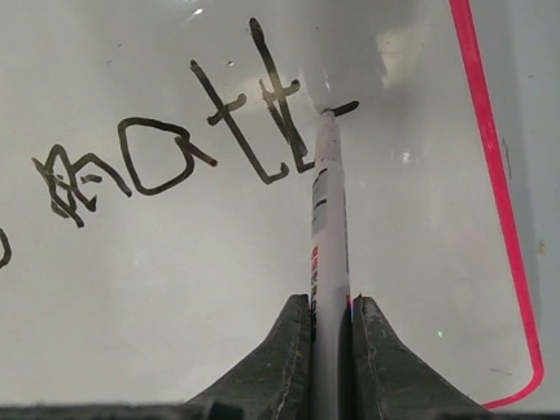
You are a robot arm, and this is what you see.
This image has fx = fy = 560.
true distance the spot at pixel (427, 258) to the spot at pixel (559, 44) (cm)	19.4
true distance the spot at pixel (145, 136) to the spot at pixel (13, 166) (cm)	5.1
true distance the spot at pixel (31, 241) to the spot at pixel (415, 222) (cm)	15.5
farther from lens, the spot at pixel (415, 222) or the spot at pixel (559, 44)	spot at pixel (559, 44)
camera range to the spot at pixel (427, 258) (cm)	23.5
